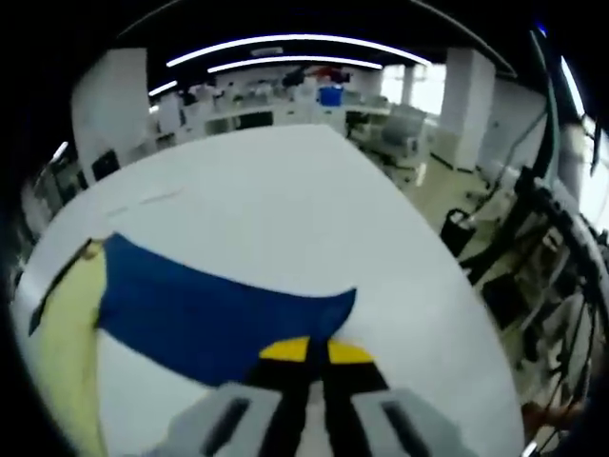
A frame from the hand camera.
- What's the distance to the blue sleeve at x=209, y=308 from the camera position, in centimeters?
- About 15.1 centimeters.
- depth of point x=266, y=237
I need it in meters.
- Maybe 0.243 meters.
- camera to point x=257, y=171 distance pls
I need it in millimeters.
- Around 396 millimeters.
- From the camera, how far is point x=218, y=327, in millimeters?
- Roughly 138 millimeters from the viewpoint.
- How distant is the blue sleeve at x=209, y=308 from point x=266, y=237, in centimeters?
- Roughly 11.8 centimeters.
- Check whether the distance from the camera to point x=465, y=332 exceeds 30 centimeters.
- Nope
